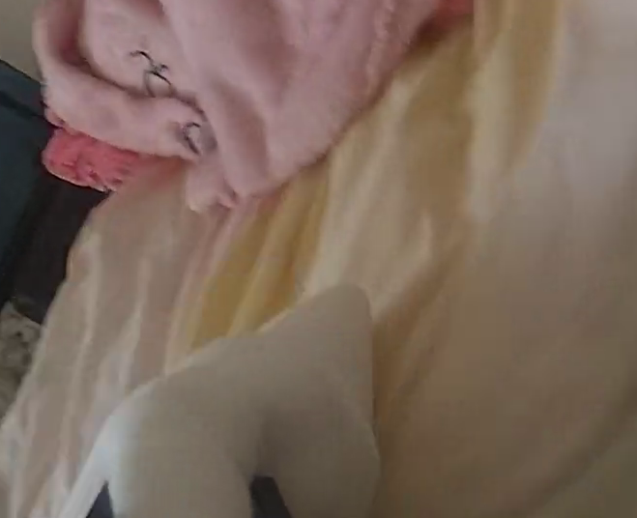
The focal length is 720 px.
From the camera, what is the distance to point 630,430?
142 mm

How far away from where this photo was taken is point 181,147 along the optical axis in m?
0.51

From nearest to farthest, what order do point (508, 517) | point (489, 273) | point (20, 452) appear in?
point (508, 517) → point (489, 273) → point (20, 452)

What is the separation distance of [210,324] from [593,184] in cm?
21.3

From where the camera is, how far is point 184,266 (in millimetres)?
451

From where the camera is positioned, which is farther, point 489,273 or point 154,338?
point 154,338

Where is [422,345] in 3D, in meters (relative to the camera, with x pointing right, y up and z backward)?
(0.033, -0.027, -0.226)

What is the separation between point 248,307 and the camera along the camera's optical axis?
329 mm

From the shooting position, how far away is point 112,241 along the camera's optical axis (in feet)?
1.76

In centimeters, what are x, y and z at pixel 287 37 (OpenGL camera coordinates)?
(-1.2, 10.6, -33.3)

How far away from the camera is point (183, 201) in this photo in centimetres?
51.2

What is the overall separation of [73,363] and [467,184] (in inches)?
13.99

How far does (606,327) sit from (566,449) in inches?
1.17

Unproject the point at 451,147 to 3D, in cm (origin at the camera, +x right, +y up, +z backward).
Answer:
(4.9, 4.1, -26.0)

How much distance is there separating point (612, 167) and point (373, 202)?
0.11 m

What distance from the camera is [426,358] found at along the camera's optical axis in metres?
0.22

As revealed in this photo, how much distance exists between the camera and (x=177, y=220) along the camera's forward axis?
1.633ft

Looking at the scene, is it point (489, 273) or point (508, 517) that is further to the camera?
point (489, 273)

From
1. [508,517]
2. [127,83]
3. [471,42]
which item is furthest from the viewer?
[127,83]

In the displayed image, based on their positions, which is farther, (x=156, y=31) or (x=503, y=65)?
(x=156, y=31)

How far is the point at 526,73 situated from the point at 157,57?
12.88 inches

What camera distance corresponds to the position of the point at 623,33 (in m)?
0.18

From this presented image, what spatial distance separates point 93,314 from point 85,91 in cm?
19.2
